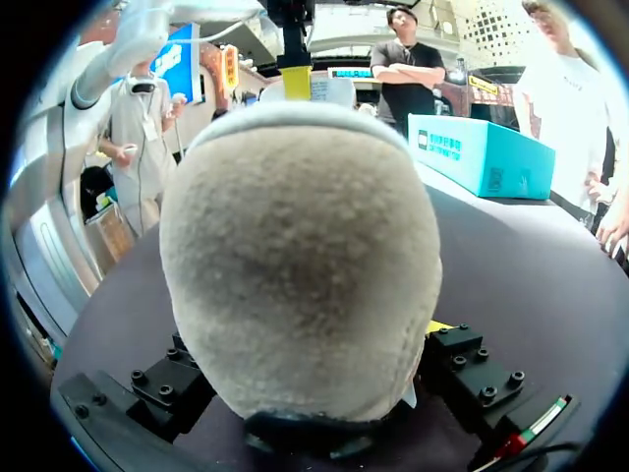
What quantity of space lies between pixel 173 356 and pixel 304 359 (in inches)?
2.58

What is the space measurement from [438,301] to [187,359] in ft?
0.529

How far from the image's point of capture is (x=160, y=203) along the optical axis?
80.7 cm

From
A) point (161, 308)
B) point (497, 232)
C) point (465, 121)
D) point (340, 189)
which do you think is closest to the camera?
point (340, 189)

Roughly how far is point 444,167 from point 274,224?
1.571ft

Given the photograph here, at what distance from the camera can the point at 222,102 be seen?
132.24 inches

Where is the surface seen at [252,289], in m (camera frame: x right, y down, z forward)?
(-0.017, 0.010, 0.042)

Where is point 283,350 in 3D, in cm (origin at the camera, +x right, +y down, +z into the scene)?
(-1.0, 2.5, 4.2)

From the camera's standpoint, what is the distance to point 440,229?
0.220 meters

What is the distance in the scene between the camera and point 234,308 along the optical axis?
0.139ft

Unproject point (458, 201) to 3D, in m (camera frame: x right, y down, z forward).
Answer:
(0.213, -0.067, 0.287)

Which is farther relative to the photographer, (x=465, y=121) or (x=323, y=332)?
(x=465, y=121)

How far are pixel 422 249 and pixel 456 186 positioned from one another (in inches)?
15.74

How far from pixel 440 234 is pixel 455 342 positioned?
17.7cm

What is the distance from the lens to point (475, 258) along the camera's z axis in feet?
0.559

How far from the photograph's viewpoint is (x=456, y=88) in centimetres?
372.8

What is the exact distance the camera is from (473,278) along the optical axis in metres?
0.149

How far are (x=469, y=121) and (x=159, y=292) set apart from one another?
527 millimetres

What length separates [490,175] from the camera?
27.2cm

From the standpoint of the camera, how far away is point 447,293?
14.1cm

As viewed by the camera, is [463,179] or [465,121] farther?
[463,179]

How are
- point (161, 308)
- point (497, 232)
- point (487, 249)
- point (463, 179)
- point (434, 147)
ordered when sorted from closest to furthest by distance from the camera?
point (161, 308) → point (487, 249) → point (497, 232) → point (463, 179) → point (434, 147)

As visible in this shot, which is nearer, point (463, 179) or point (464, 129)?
point (464, 129)
